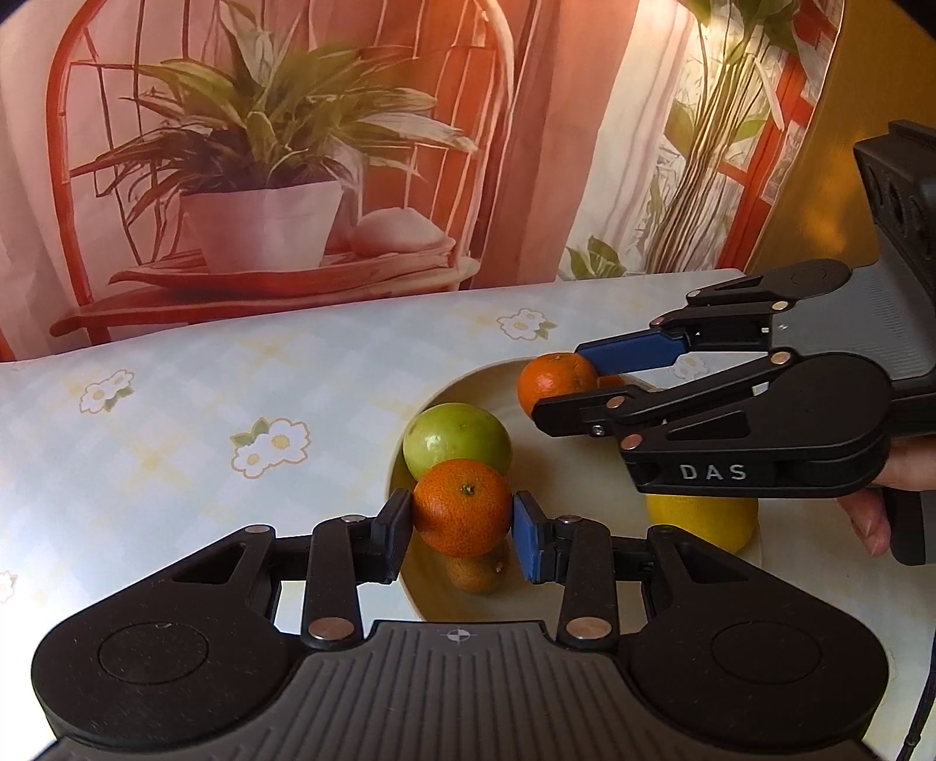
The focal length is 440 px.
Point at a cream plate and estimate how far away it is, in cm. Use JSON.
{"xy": [580, 474], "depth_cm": 22.7}
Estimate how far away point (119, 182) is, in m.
0.246
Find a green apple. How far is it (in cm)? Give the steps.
Pixel: (453, 429)
Opposite edges: (403, 443), (508, 437)
Size in pixels = sqrt((508 - 403)**2 + (443 - 437)**2) = 105 px
Physical size ~ 4.6 cm
Depth = focal length * physical size / size in pixels = 440 * 4.6 / 105 = 19.3 cm
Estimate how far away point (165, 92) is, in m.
0.212
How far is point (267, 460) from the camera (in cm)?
21.3
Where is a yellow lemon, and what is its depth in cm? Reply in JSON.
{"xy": [726, 521], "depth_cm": 16.6}
